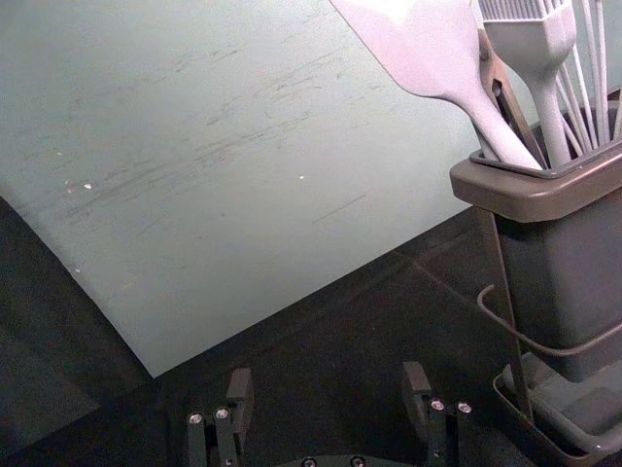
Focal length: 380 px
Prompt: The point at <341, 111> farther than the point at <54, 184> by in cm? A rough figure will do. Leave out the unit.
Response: 12

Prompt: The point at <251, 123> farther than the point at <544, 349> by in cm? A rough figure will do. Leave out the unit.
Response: 46

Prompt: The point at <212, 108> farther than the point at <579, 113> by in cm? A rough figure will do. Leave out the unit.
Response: 46

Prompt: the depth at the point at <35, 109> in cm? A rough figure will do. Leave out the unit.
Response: 54

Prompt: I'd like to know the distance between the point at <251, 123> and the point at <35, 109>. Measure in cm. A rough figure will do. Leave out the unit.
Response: 31

